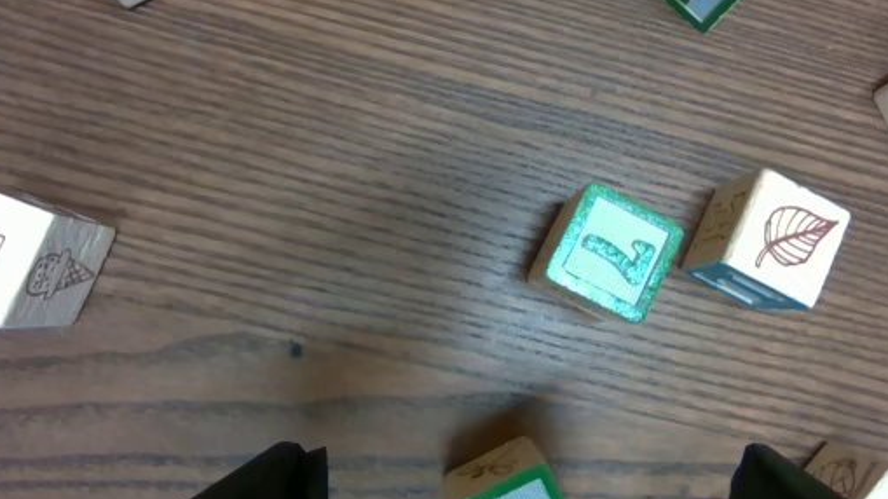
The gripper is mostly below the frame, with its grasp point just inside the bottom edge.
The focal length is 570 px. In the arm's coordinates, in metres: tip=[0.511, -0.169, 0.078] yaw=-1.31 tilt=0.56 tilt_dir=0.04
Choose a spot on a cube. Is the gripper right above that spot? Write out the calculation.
Cube: pixel (773, 225)
Spot straight below the gripper: (469, 408)
Error right in the picture ≈ 0.082 m
Error up in the picture ≈ 0.054 m
Picture right, in the arm's axes = (cos(yaw), sin(yaw)) = (cos(-1.31), sin(-1.31)) = (0.258, -0.966)
Picture up, in the arm's axes = (-sin(yaw), cos(yaw)) = (0.966, 0.258)
Move = error right × picture right + error up × picture up = 0.082 × (0.258, -0.966) + 0.054 × (0.966, 0.258) = (0.073, -0.065) m
New position = tip + move = (0.511, -0.169) + (0.073, -0.065) = (0.584, -0.234) m
Length of the move = √(0.073² + (-0.065)²) = 0.098 m
Lined up (within 0.02 m)? 0.098 ≥ 0.02, so no
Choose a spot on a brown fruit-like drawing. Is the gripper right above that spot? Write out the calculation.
Brown fruit-like drawing: pixel (60, 273)
Spot straight below the gripper: (469, 408)
Error right in the picture ≈ -0.110 m
Error up in the picture ≈ 0.039 m
Picture right, in the arm's axes = (cos(yaw), sin(yaw)) = (cos(-1.31), sin(-1.31)) = (0.258, -0.966)
Picture up, in the arm's axes = (-sin(yaw), cos(yaw)) = (0.966, 0.258)
Move = error right × picture right + error up × picture up = -0.110 × (0.258, -0.966) + 0.039 × (0.966, 0.258) = (0.009, 0.116) m
New position = tip + move = (0.511, -0.169) + (0.009, 0.116) = (0.520, -0.053) m
Length of the move = √(0.009² + 0.116²) = 0.116 m
Lined up (within 0.02 m)? 0.116 ≥ 0.02, so no
